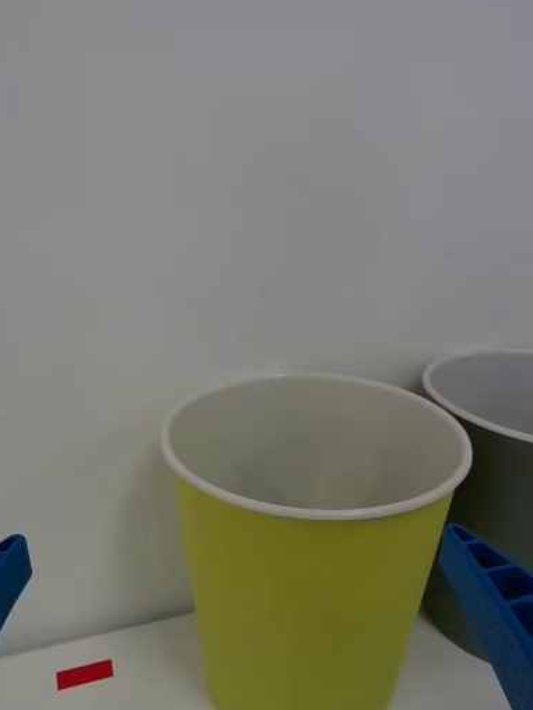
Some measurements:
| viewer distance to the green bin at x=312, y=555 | 29.7 cm |
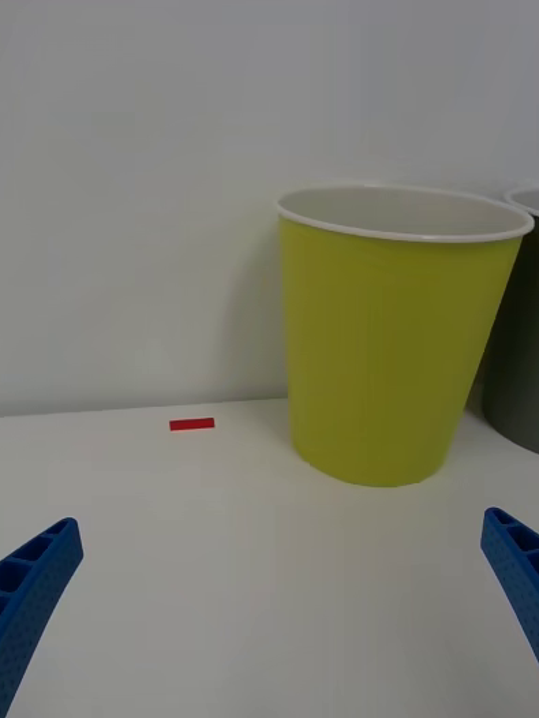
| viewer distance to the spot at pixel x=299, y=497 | 45.9 cm |
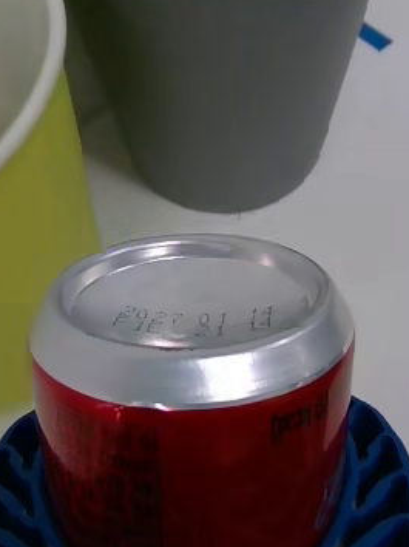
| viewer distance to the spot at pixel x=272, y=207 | 43.8 cm |
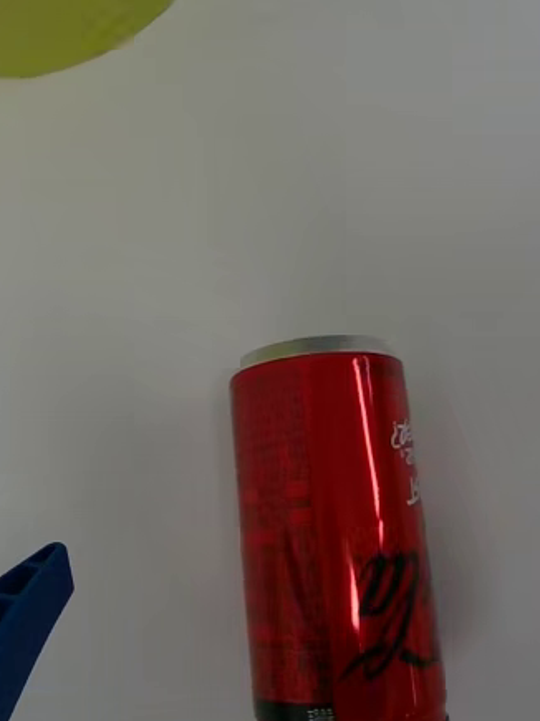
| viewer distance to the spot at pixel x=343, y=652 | 15.6 cm |
